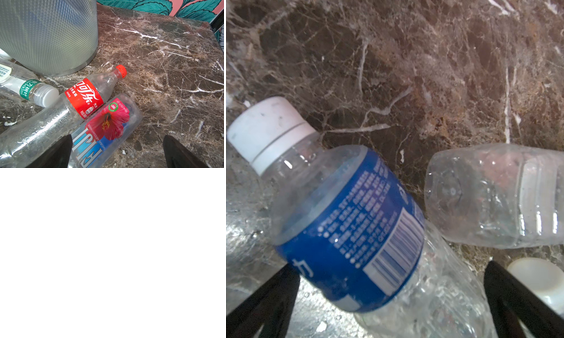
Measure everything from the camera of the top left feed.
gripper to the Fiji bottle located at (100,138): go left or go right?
left
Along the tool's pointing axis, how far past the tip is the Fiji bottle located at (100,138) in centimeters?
2.5
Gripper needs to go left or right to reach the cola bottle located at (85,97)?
left
